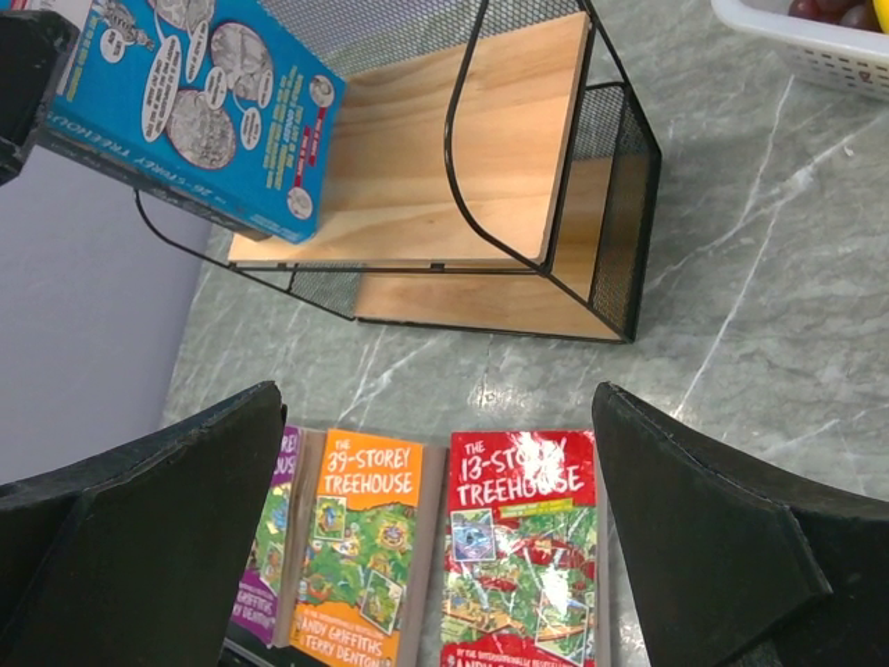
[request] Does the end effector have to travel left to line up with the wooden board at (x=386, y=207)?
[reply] Yes.
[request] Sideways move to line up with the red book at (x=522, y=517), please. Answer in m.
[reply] Right: 0.06 m.
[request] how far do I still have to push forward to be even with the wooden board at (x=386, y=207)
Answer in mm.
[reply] 208 mm.
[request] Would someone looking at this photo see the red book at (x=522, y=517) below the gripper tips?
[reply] Yes.
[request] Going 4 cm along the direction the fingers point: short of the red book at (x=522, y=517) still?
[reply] Yes.
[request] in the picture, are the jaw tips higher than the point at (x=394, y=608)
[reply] Yes.
